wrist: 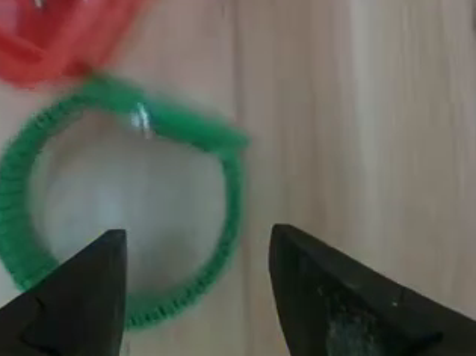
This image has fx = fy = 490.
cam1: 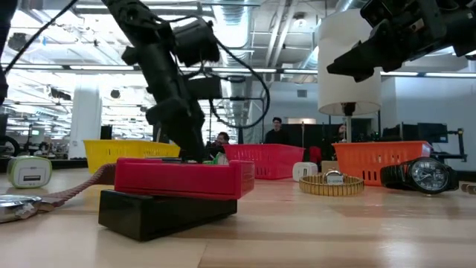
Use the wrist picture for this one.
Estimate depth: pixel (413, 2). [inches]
Approx. 5.7 in
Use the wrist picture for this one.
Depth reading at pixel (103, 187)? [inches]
Approx. 5.3 in
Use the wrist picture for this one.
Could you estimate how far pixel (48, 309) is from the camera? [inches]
Approx. 2.5 in
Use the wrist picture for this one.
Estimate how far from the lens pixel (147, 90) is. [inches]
Approx. 5.5 in
